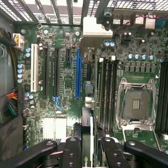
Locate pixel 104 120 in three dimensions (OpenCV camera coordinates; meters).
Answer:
(0.039, 0.073, 0.271)

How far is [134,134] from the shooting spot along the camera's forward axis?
0.918 feet

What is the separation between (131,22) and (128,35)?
2.2 cm

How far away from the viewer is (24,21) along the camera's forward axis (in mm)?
239

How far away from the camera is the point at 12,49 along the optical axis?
23.7cm

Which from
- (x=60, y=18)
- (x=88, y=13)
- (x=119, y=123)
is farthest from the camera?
(x=119, y=123)

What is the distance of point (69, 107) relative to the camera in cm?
26.7

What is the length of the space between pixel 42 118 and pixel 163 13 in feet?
0.935

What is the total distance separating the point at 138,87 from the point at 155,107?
0.054 m

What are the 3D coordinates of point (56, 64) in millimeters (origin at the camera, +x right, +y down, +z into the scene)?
(-52, -36, 257)

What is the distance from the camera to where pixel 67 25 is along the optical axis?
0.252 m

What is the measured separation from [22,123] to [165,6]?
301mm

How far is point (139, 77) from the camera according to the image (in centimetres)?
27.0

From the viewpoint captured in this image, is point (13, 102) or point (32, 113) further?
point (32, 113)

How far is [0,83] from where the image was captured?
213 millimetres

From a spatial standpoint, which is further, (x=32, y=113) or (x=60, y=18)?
(x=32, y=113)

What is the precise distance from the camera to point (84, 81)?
26.5cm

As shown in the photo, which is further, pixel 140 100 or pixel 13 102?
pixel 140 100

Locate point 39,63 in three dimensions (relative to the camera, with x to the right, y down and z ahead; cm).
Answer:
(-8.3, -3.8, 25.7)

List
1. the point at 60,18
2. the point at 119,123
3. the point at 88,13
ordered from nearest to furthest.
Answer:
the point at 88,13 → the point at 60,18 → the point at 119,123

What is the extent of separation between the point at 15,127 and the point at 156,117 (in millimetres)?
262

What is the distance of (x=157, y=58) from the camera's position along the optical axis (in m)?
0.270

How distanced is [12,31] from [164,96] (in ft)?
1.026
